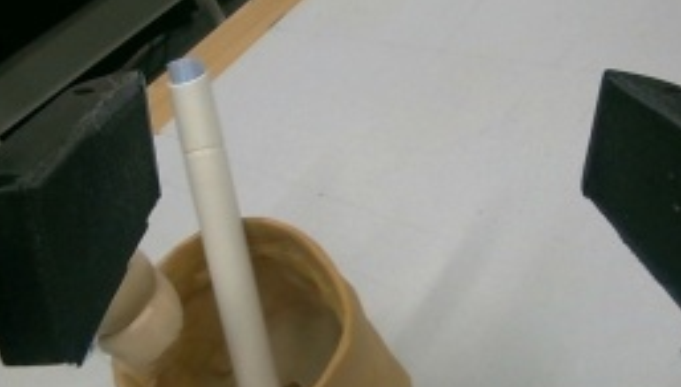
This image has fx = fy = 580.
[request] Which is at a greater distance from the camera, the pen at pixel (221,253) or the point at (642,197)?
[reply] pen at pixel (221,253)
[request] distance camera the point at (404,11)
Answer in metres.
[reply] 0.385
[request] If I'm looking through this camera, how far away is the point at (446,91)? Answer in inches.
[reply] 12.3
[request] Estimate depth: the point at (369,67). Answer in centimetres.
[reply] 35.3
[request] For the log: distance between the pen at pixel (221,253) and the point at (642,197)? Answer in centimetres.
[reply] 11.6
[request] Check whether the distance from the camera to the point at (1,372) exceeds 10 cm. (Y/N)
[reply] Y.
